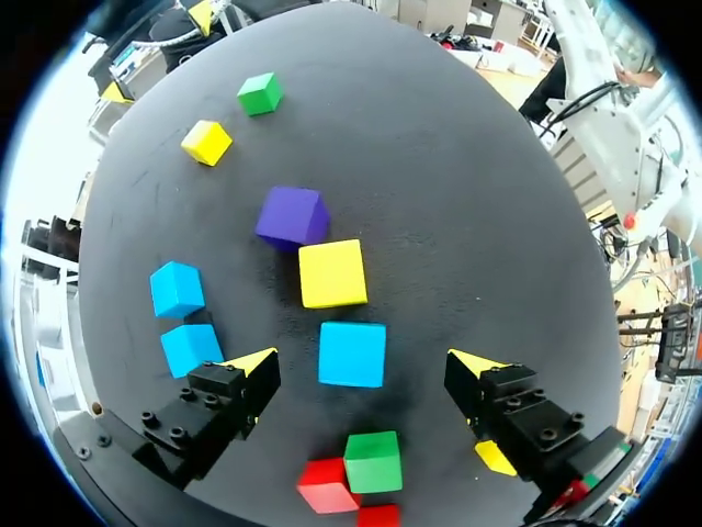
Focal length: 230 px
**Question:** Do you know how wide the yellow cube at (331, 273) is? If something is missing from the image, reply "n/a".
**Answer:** roughly 3.1cm

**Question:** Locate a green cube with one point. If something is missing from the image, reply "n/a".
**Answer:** (373, 462)

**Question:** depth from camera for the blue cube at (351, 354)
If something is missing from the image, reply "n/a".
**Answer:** 10.3cm from the camera.

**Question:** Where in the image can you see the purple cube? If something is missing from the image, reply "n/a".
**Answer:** (293, 215)

